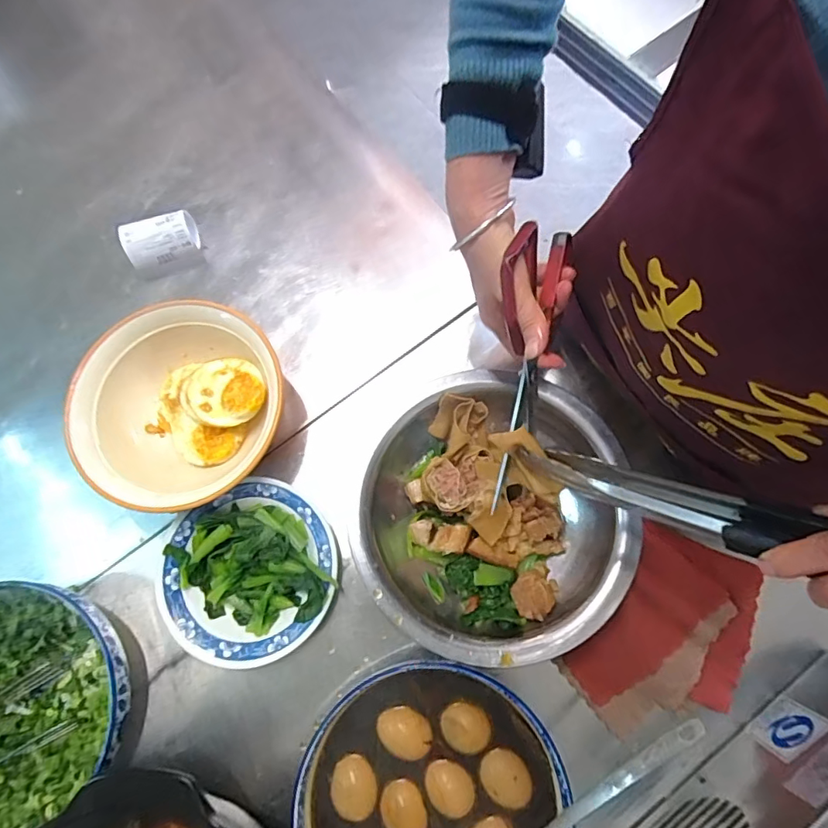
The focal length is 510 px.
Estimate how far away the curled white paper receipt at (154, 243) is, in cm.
61.2
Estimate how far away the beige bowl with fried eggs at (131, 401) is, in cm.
53.7
